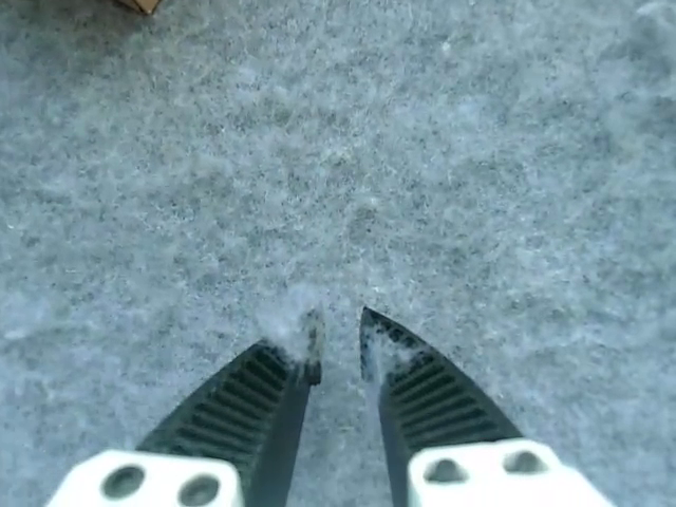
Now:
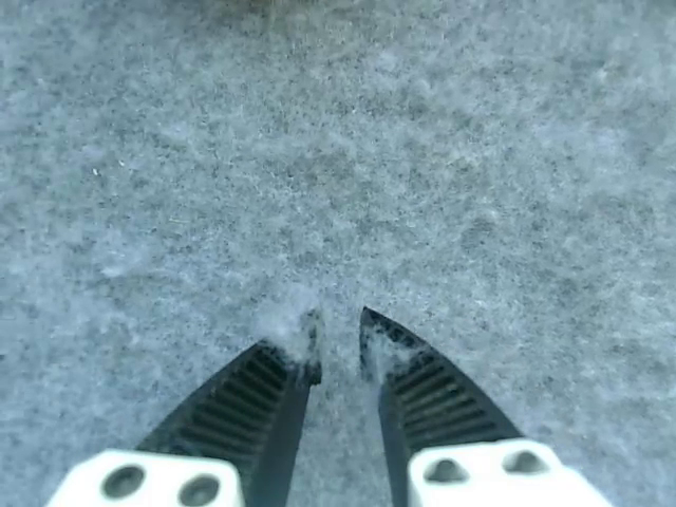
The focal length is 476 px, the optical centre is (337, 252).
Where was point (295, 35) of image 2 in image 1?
[154, 68]
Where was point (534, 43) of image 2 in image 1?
[381, 30]
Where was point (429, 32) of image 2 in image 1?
[280, 39]
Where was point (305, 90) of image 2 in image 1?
[173, 119]
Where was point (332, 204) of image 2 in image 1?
[219, 223]
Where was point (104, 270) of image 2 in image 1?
[12, 334]
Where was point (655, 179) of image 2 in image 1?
[518, 135]
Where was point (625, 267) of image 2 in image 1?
[506, 226]
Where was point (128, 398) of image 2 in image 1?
[58, 455]
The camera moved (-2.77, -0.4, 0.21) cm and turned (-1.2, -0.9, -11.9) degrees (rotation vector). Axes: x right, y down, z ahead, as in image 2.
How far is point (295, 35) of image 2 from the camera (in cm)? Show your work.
Match in image 1: (154, 68)
Lens distortion: small
With the camera's turn undone = (154, 68) rotated by (1.2, 0.9, 11.9) degrees = (204, 24)
Shift in x = 204 - 295 = -91 px
Pixels from centre = 204 - 337 = -133 px
Depth = (focal length * move right - pixels from centre * move ahead) / shift = (476 * (-2.77) - (-133) * 0.21) / (-91) = (-1318.52 - (-27.93)) / (-91) = -1290.59 / (-91) = 14.2 cm
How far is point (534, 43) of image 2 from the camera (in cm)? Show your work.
Match in image 1: (381, 30)
Lens distortion: small
With the camera's turn undone = (381, 30) rotated by (1.2, 0.9, 11.9) degrees = (435, 32)
Shift in x = 435 - 534 = -99 px
Pixels from centre = 435 - 337 = 98 px
Depth = (focal length * move right - pixels from centre * move ahead) / shift = (476 * (-2.77) - 98 * 0.21) / (-99) = (-1318.52 - 20.58) / (-99) = -1339.1 / (-99) = 13.5 cm
